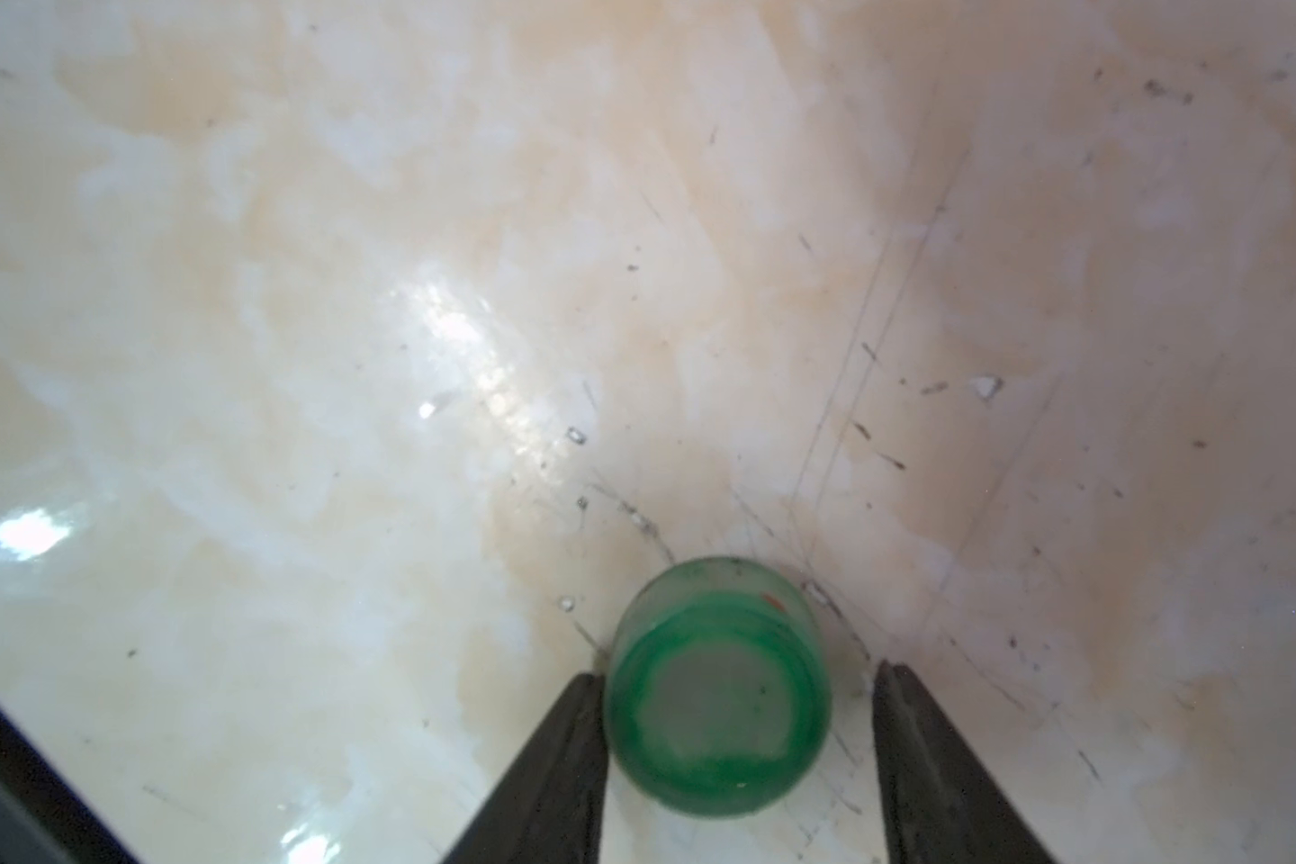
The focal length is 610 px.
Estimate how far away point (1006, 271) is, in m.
0.091
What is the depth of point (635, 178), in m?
0.087
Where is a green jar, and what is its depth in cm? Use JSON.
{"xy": [719, 681], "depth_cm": 8.6}
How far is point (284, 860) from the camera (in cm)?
10.0
